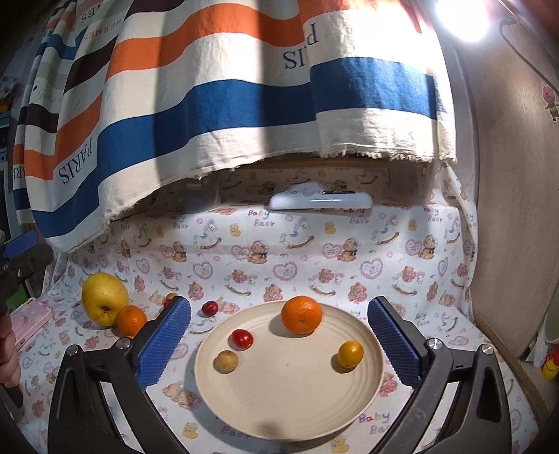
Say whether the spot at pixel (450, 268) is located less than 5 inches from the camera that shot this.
no

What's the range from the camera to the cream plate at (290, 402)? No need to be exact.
~6 inches

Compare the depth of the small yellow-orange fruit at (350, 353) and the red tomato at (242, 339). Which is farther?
the red tomato

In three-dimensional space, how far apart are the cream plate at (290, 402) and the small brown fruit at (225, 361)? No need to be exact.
~3 inches

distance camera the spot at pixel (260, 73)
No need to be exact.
~9 inches

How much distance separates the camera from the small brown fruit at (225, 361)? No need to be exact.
~7 inches

